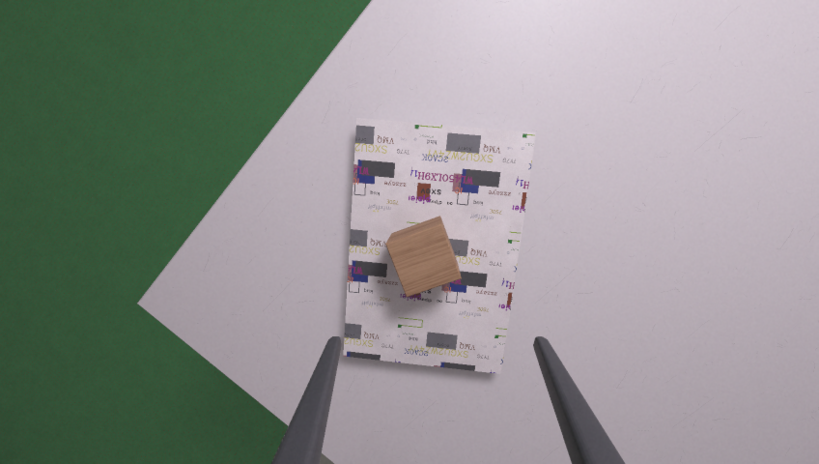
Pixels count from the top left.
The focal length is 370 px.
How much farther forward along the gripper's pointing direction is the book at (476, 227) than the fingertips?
Around 18.5 cm

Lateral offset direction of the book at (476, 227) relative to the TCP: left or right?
Right

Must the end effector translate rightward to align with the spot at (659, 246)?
Yes

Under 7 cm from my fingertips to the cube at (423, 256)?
No

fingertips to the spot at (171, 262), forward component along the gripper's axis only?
Around 20.3 cm

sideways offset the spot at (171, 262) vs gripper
25.0 cm to the left

